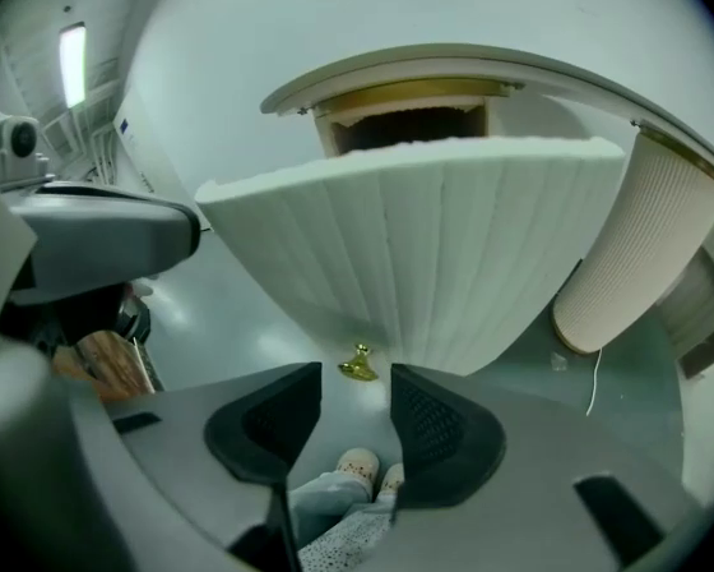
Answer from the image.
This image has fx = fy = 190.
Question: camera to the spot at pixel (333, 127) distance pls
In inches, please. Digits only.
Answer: 11

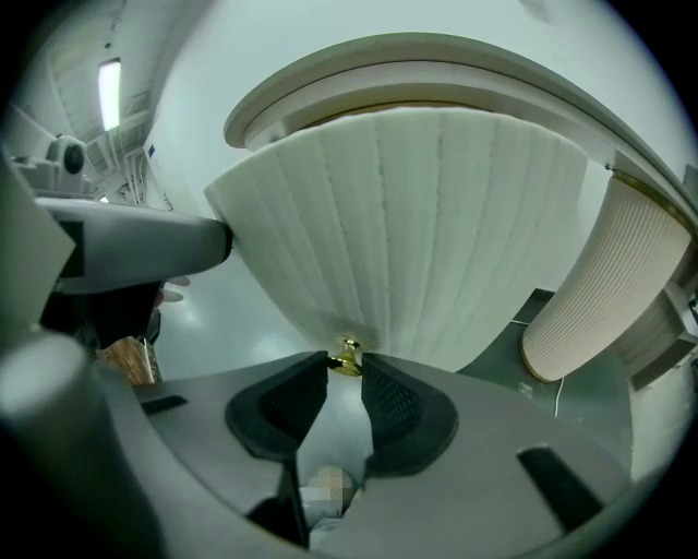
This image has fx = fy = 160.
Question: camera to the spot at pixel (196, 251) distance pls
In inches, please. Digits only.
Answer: 2

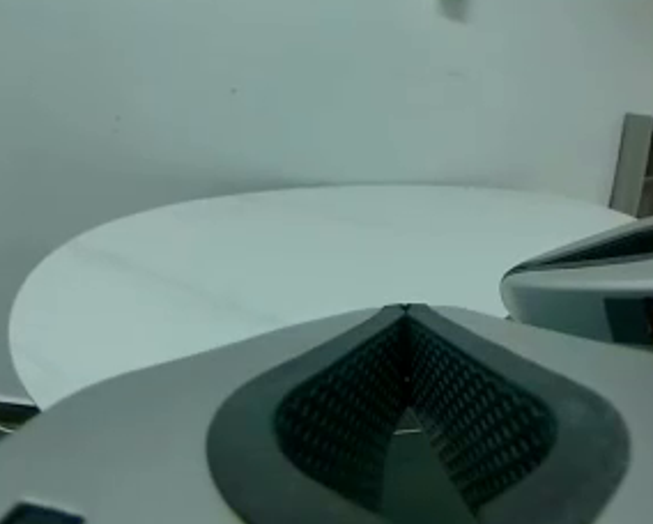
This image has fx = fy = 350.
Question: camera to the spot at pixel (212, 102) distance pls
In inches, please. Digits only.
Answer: 27

